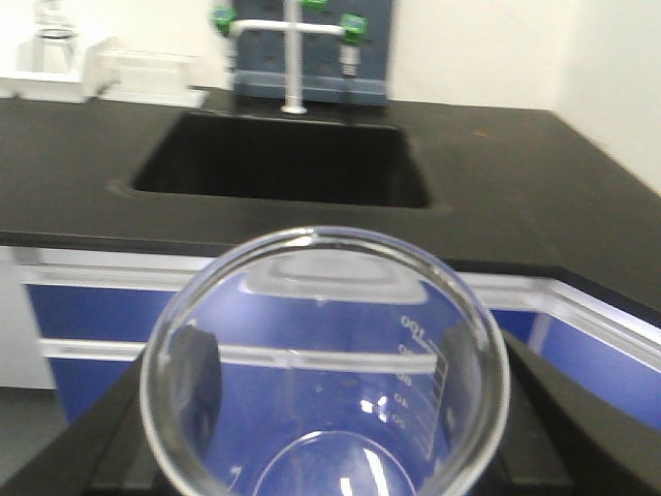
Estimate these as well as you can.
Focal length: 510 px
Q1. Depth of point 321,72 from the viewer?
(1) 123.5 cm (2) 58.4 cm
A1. (1)

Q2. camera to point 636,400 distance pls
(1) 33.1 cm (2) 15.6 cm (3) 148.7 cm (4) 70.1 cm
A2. (4)

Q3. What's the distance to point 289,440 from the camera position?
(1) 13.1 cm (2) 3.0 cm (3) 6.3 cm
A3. (1)

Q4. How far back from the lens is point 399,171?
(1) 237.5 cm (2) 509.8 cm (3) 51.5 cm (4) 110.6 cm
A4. (4)

